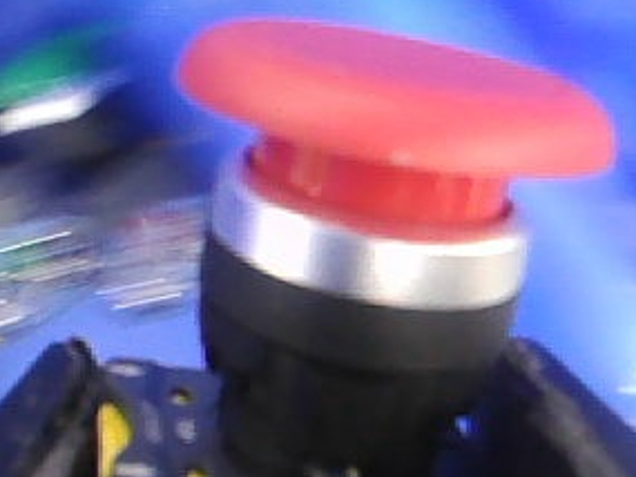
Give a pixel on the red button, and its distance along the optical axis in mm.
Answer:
(396,110), 89 mm

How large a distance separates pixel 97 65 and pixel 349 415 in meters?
0.202

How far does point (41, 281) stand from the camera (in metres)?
0.283

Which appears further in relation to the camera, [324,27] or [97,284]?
[97,284]

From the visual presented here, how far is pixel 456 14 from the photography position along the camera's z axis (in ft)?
0.576

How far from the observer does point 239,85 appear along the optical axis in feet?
0.308

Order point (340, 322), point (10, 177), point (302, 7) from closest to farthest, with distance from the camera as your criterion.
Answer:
1. point (340, 322)
2. point (302, 7)
3. point (10, 177)

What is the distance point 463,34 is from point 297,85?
3.55 inches

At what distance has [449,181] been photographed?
0.309ft

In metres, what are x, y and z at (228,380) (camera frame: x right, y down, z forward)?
(-0.008, 0.013, 0.101)

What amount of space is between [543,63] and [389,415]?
14.9 centimetres

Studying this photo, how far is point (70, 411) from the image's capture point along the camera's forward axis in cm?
9.7

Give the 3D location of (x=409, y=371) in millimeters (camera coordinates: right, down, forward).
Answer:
(8, 11, 93)

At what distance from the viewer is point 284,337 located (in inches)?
3.63

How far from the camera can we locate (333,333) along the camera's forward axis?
91 millimetres

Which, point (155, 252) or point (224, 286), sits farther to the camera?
point (155, 252)

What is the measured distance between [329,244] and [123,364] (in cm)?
3.0

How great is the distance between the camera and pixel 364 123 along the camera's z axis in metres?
0.089
